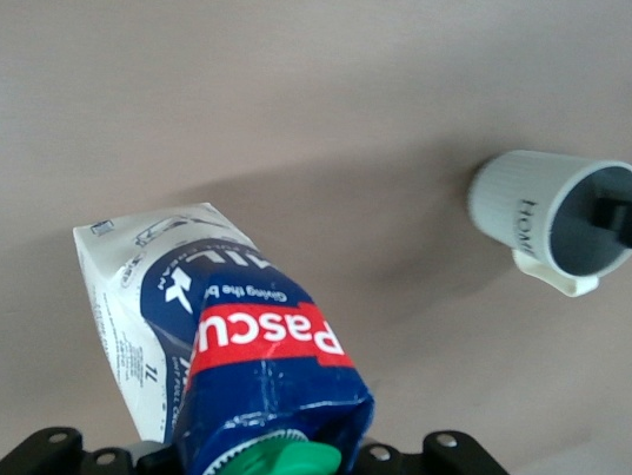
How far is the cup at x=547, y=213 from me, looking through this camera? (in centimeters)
31.1 cm

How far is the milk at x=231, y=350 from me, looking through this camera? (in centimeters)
11.3 cm

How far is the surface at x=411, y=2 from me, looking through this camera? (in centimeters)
33.7 cm

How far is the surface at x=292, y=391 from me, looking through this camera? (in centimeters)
10.5 cm

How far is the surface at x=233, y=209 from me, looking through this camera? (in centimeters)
34.4 cm

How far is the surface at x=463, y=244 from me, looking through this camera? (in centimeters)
40.5 cm

